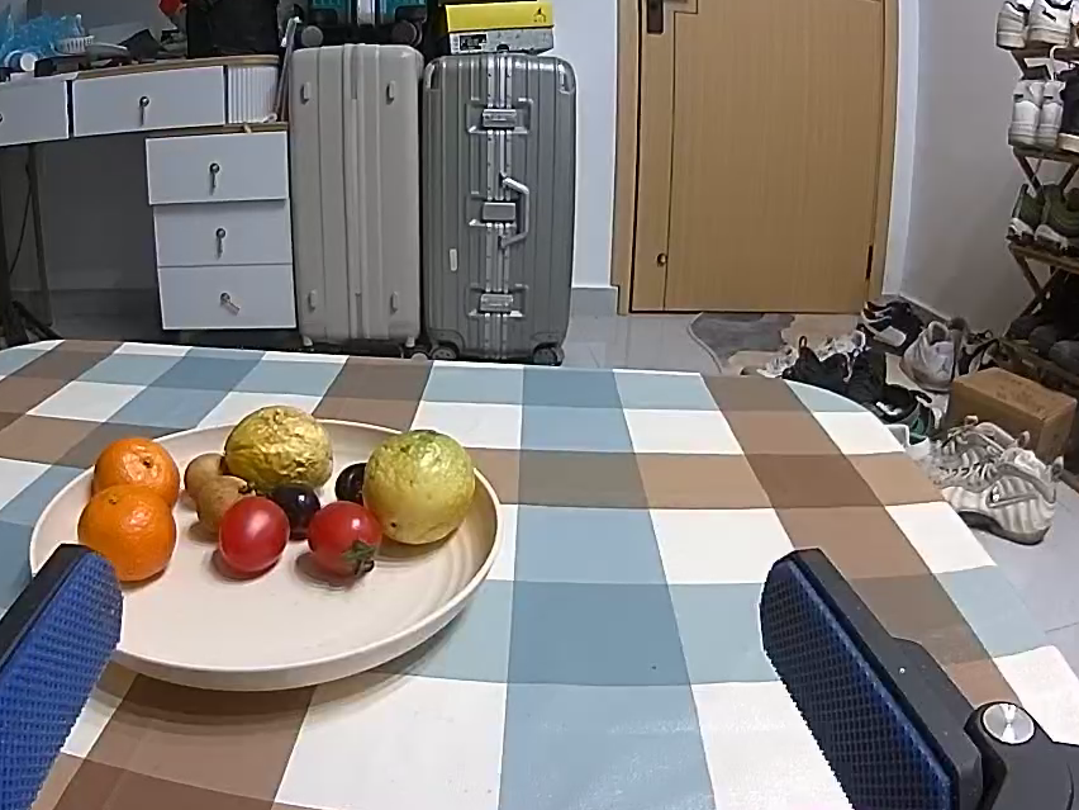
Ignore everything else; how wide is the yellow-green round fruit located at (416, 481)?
4.9 centimeters

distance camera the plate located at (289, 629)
28.7 centimeters

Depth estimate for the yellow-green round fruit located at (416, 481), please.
32.8 centimeters

